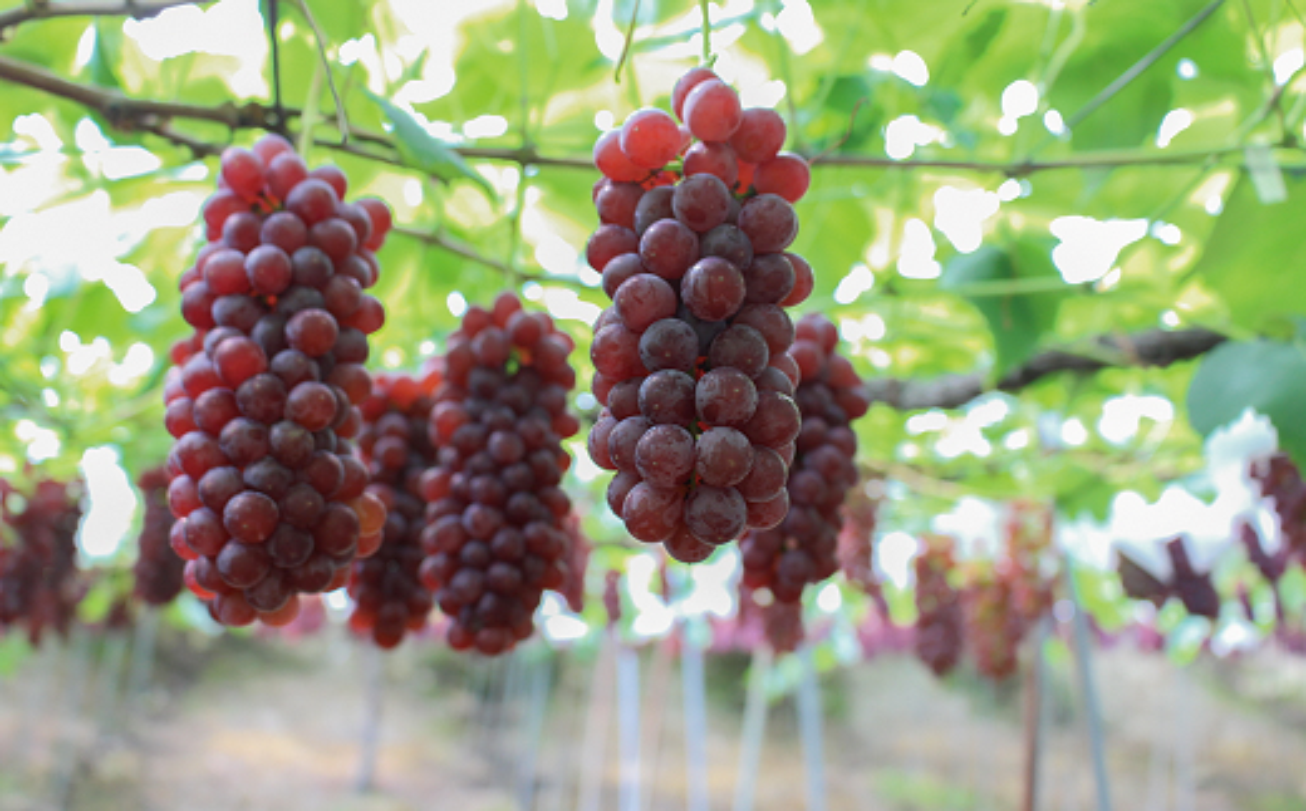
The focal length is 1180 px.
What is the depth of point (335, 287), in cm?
55.6
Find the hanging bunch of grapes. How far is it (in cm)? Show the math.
Location: (696, 315)
Edge pixels: (691, 561), (701, 69)
Size in the image = √((701 − 691)² + (561 − 69)²) = 492 px
Real size ≈ 19.1 cm
Distance = focal length × real size / size in the image = 1180 × 19.1 / 492 = 45.8 cm
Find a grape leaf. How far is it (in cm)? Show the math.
Location: (1010, 307)
Edge pixels: (985, 247), (1033, 352)
Size in the image = √((1033 − 985)² + (352 − 247)²) = 115 px
Real size ≈ 8.4 cm
Distance = focal length × real size / size in the image = 1180 × 8.4 / 115 = 86.2 cm
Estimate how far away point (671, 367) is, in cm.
45.5
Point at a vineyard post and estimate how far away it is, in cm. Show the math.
Location: (370, 716)
Edge pixels: (365, 792), (375, 646)
Size in the image = √((375 − 365)² + (792 − 646)²) = 146 px
Real size ≈ 53.1 cm
Distance = focal length × real size / size in the image = 1180 × 53.1 / 146 = 429.2 cm
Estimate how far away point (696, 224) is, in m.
0.463
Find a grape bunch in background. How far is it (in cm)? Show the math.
Location: (272, 387)
Edge pixels: (257, 618), (287, 141)
Size in the image = √((287 − 257)² + (618 − 141)²) = 478 px
Real size ≈ 21.9 cm
Distance = focal length × real size / size in the image = 1180 × 21.9 / 478 = 54.1 cm
